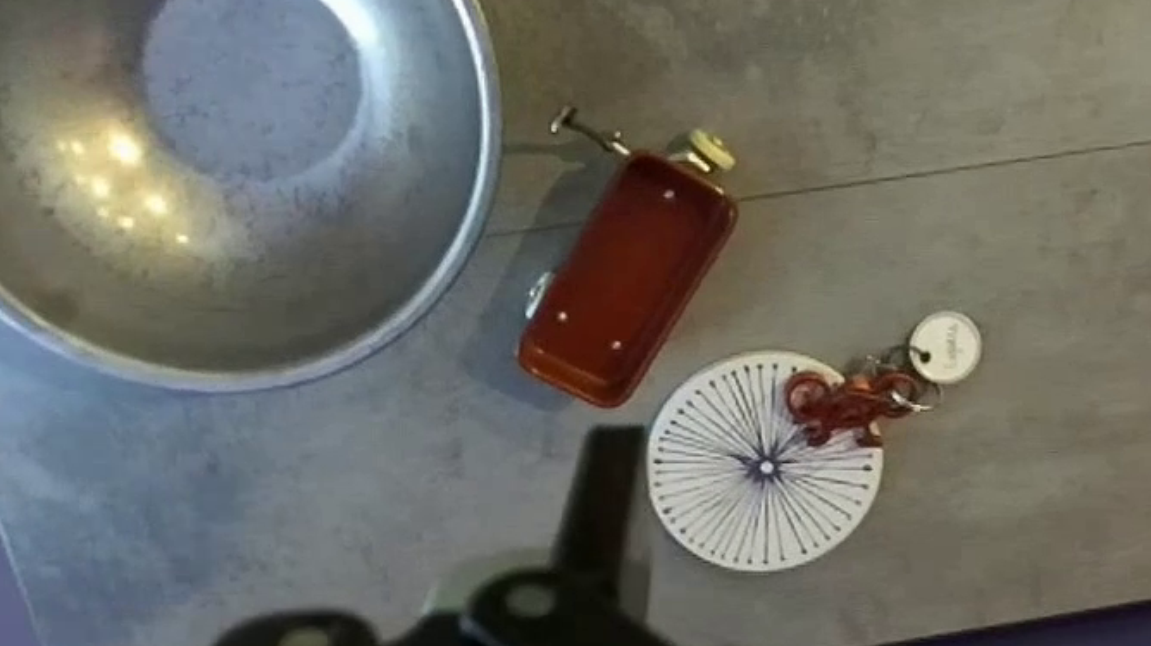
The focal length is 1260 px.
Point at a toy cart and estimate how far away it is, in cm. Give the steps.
Pixel: (628, 279)
Opposite edges: (608, 407), (649, 150)
Size in the image = sqrt((649 - 608)^2 + (407 - 150)^2) = 260 px
Real size ≈ 10.5 cm
Distance = focal length * real size / size in the image = 1260 * 10.5 / 260 = 50.9 cm
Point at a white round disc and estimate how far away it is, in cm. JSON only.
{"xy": [741, 509], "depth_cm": 56.3}
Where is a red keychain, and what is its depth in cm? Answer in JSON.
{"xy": [843, 405], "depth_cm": 54.2}
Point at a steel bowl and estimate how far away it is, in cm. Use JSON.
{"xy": [252, 78], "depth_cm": 48.9}
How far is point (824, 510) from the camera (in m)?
0.566
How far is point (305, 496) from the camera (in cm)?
54.7
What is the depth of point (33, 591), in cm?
55.1
